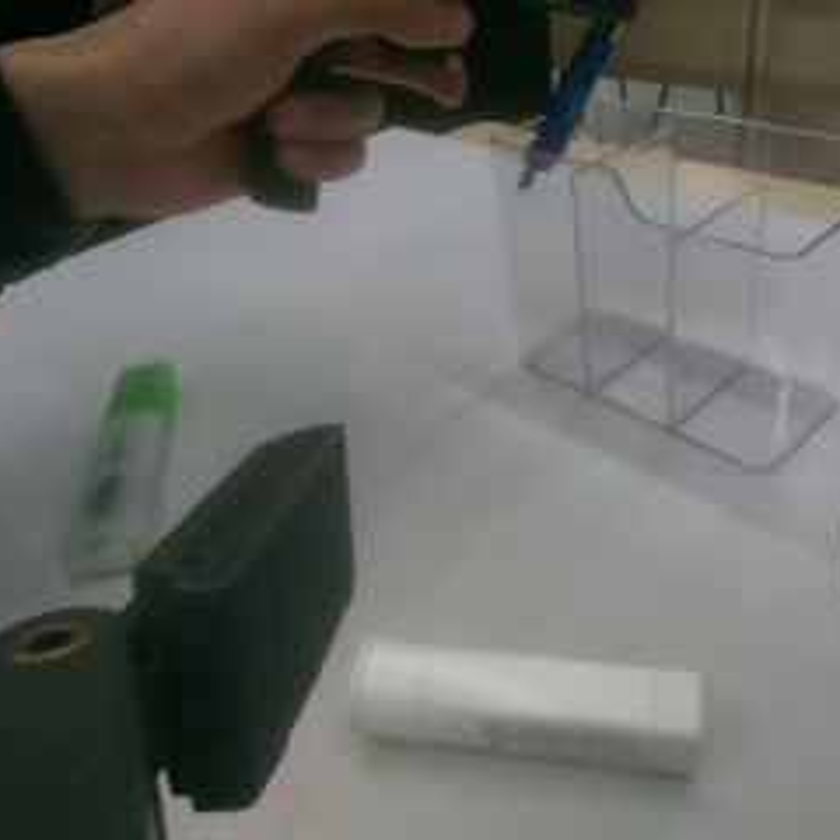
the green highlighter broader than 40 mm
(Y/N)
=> N.
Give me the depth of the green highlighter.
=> Roughly 288 mm.
